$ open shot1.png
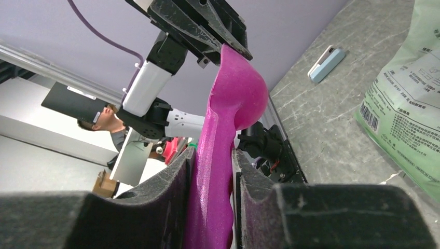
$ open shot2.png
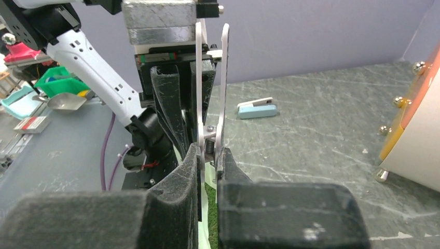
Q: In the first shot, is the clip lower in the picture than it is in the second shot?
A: no
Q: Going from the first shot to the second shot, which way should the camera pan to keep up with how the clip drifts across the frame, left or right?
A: left
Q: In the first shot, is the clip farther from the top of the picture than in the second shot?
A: no
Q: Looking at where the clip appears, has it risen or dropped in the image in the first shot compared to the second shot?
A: risen
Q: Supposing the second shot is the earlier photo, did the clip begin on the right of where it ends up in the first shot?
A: no
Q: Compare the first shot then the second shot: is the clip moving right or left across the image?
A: left
